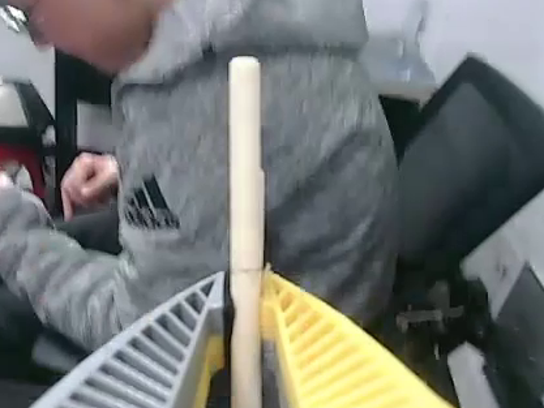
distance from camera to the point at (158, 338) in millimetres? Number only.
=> 109
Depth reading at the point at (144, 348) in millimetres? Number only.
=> 105
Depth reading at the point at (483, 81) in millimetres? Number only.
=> 957
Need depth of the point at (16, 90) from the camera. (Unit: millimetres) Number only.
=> 1380
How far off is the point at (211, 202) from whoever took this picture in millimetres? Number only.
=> 574
